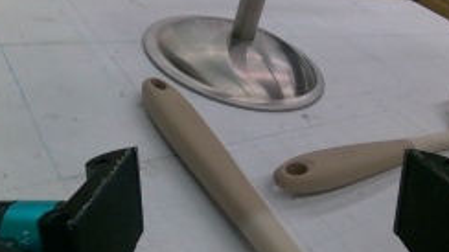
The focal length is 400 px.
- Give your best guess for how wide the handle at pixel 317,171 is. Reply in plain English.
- 0.8 inches wide.
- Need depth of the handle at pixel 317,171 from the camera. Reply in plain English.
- It's 8.3 inches away.
